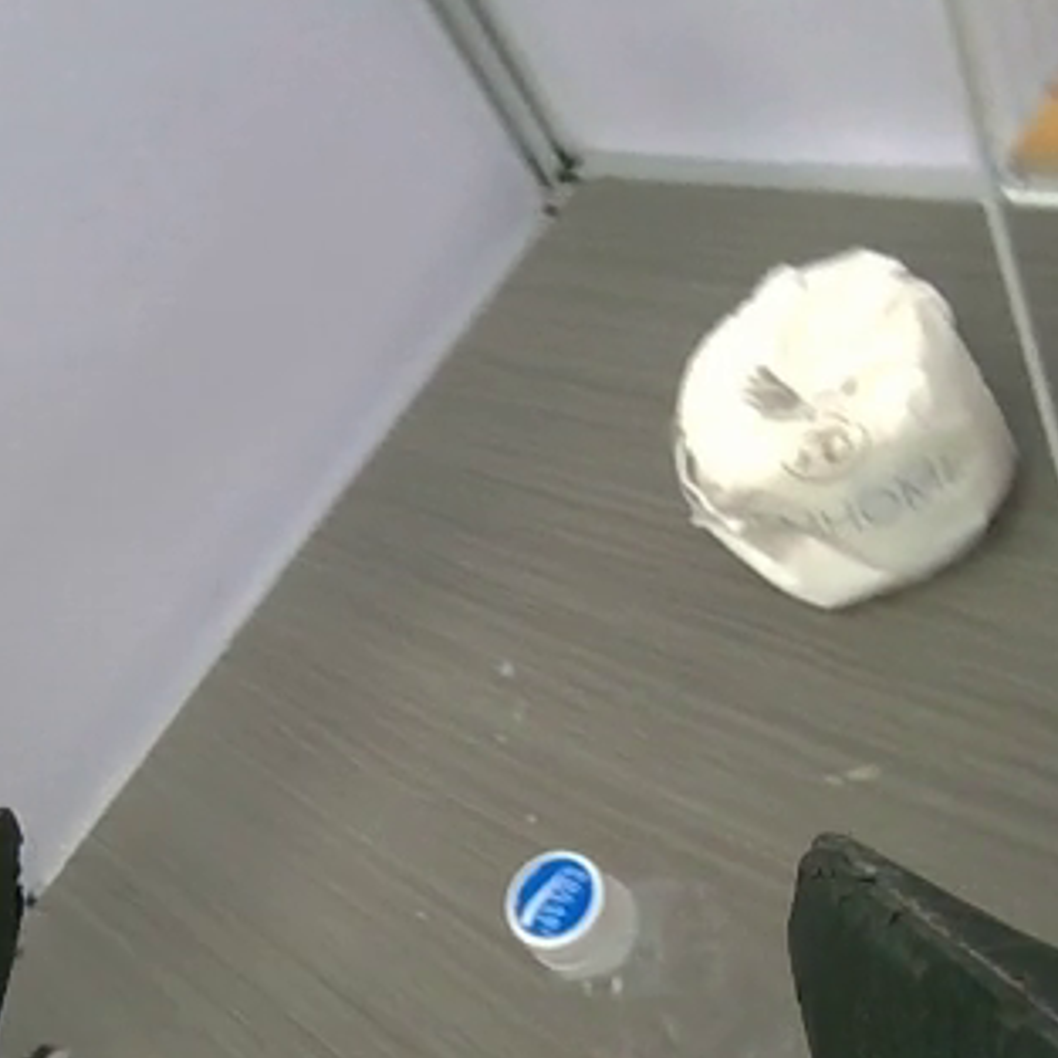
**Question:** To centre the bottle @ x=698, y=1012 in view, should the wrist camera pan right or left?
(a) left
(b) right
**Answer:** (b)

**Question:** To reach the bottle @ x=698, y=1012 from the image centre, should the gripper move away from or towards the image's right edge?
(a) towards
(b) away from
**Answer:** (a)

